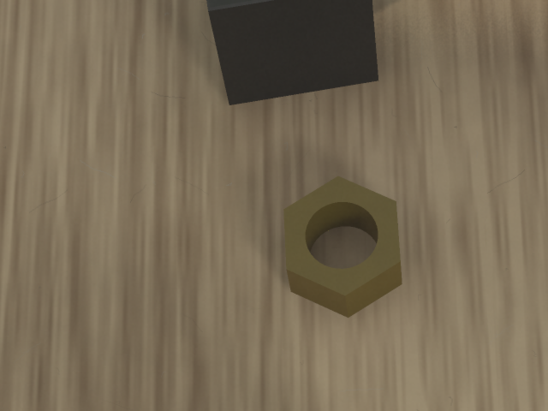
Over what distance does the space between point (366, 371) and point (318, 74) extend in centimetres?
10.9

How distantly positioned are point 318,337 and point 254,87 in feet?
0.311

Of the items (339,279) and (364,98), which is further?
(364,98)

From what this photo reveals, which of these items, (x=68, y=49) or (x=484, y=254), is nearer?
(x=484, y=254)

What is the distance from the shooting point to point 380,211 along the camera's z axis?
69.8 centimetres

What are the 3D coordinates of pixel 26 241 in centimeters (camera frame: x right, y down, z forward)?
(-8.8, 1.3, 72.7)

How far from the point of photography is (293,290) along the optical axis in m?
0.708

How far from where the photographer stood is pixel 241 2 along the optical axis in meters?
0.680

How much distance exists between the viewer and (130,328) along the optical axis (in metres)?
0.710

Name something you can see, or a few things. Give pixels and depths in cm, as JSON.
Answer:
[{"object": "nut", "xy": [330, 214], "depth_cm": 70.8}]

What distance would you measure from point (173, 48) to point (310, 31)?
7.2cm

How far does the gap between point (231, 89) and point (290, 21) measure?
0.047m

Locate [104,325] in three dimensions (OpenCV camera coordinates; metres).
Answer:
(-0.058, 0.042, 0.711)

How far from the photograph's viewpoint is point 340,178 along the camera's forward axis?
2.310ft

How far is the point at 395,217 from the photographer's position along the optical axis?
696mm

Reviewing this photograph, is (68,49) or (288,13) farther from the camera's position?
(68,49)

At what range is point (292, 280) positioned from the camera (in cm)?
69.9

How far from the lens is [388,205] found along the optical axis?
69.8cm
